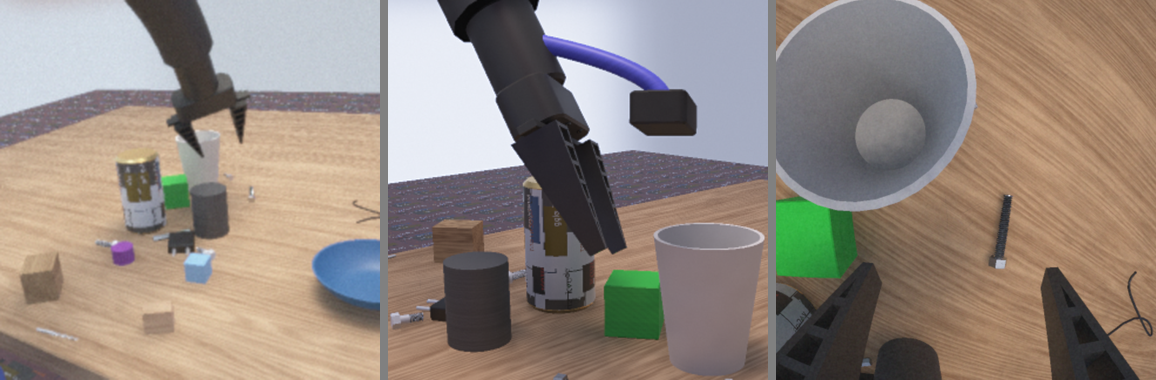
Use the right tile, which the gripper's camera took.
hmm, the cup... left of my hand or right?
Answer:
left
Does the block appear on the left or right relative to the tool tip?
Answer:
left
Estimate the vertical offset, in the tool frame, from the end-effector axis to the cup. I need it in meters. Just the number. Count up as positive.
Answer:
+0.046
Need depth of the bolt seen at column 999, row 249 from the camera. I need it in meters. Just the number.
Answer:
0.176
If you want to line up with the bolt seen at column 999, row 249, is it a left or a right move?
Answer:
right
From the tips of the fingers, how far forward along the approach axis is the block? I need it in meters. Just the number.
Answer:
0.024
